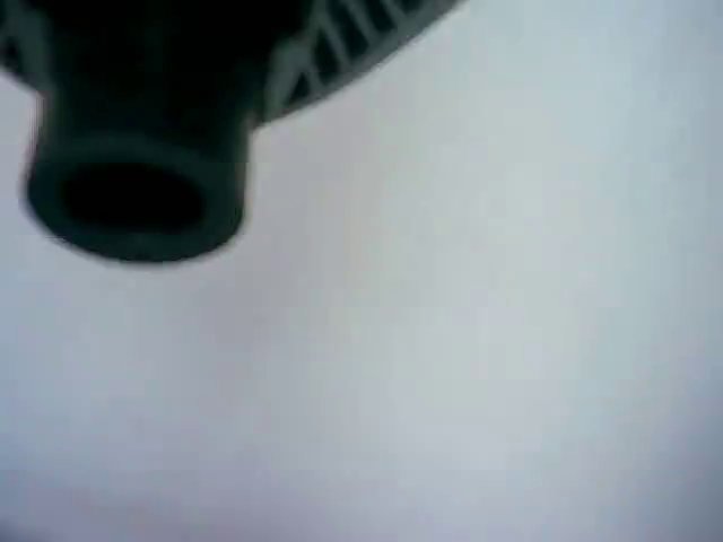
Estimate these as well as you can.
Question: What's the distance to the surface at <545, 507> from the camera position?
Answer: The depth is 24.7 centimeters.

